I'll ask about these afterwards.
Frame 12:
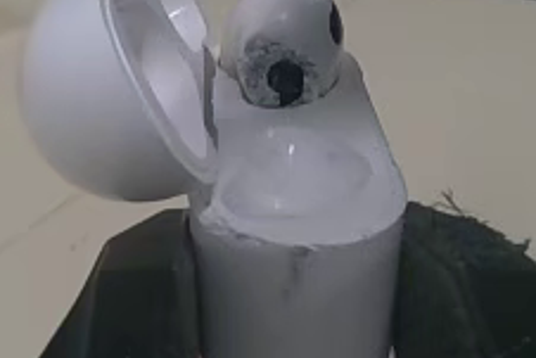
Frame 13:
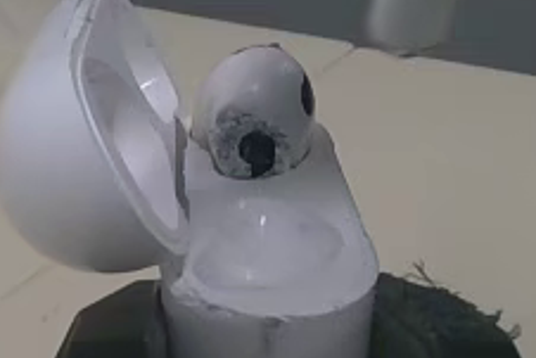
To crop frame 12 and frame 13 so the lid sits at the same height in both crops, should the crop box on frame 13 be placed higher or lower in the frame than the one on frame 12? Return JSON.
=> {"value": "lower"}
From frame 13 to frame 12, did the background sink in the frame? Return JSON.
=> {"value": "no"}
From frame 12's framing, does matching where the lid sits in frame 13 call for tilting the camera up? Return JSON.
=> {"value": "yes"}
